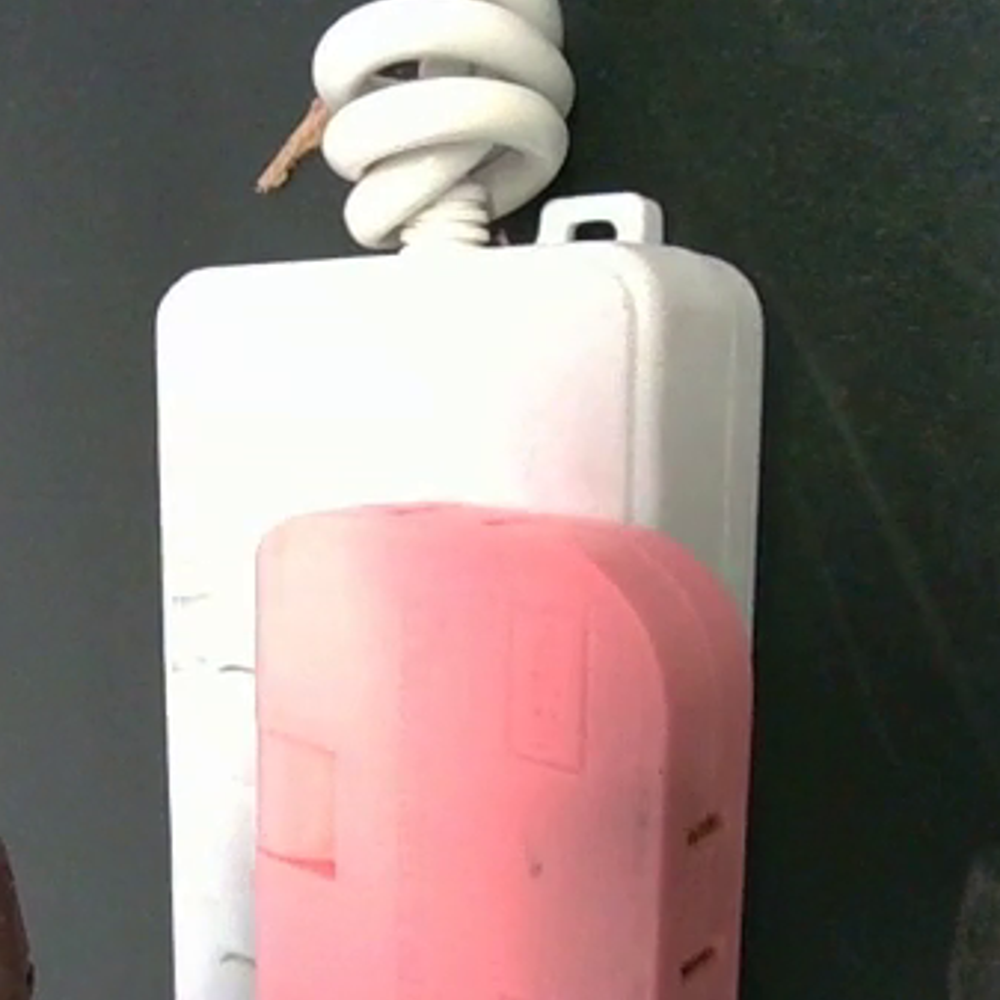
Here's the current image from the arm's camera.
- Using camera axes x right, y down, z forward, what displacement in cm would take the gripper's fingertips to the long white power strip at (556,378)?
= (0.7, -4.8, 2.5)
